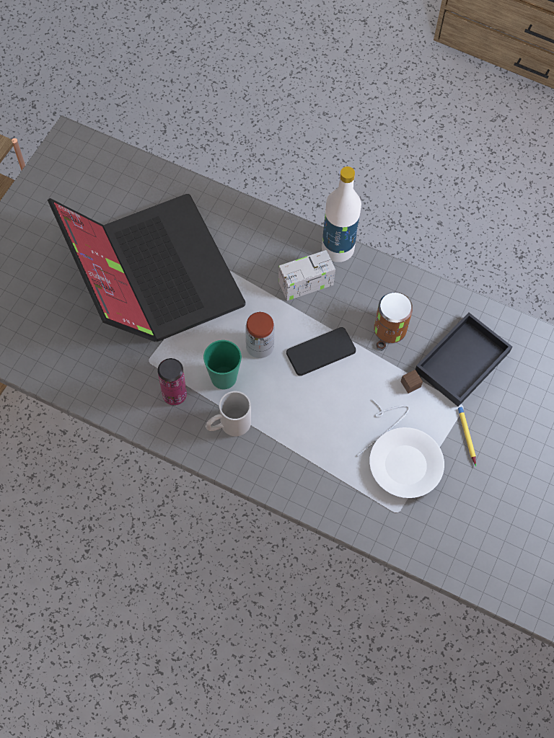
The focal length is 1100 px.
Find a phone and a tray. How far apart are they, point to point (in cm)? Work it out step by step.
Phone: at (321, 351), depth: about 241.7 cm
Tray: at (463, 359), depth: about 242.0 cm
Offset in the image plane: about 31.4 cm
Depth offset = 242.0 - 241.7 = 0.3 cm
Distance = sqrt(offset in the image plane^2 + depth offset^2) = sqrt(31.4^2 + 0.3^2) = 31.4 cm
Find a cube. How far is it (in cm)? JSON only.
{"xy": [411, 381], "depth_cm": 236.3}
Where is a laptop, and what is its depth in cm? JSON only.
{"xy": [151, 268], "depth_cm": 249.2}
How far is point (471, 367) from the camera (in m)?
2.412
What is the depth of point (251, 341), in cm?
235.0
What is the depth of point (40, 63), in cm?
388.7
